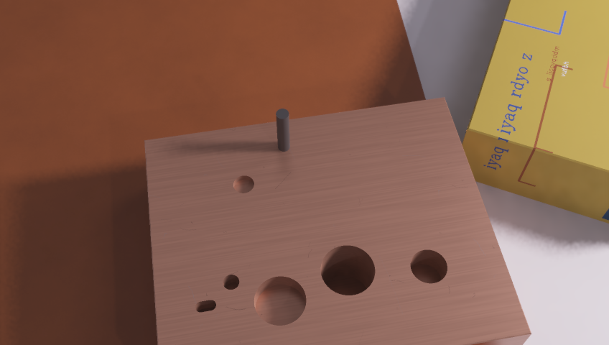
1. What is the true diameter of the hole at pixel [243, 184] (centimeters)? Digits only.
1.1
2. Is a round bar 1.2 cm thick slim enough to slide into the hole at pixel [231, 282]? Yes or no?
No
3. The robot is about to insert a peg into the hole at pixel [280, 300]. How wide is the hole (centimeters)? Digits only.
2.5
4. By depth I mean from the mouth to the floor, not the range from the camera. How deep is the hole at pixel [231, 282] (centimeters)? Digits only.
1.0
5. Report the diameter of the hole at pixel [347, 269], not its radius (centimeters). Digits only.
2.7
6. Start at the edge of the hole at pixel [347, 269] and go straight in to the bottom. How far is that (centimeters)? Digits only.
3.7
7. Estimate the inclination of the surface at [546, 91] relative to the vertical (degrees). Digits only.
90
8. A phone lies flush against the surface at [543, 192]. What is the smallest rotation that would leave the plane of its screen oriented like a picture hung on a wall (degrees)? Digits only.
0
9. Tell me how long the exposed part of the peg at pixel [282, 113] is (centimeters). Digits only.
3.0
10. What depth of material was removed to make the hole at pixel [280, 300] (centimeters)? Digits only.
1.0
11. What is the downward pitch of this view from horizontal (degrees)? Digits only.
57
